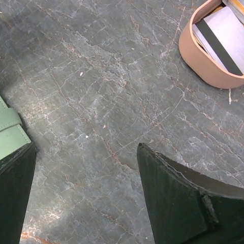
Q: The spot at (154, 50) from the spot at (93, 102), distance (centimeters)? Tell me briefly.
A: The estimated distance from the spot at (93, 102) to the spot at (154, 50) is 10.6 cm.
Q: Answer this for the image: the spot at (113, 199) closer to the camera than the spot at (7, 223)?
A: nope
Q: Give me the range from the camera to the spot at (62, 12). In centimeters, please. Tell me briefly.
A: The range from the camera to the spot at (62, 12) is 28.7 cm.
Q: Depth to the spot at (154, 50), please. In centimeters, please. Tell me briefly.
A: The z-distance from the camera to the spot at (154, 50) is 29.3 cm.
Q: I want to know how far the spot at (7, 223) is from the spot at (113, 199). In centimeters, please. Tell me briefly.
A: Straight-line distance, the spot at (7, 223) to the spot at (113, 199): 16.7 cm.
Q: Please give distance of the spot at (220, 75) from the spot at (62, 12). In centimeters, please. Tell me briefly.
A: Measured in 3D, the distance from the spot at (220, 75) to the spot at (62, 12) is 21.2 cm.
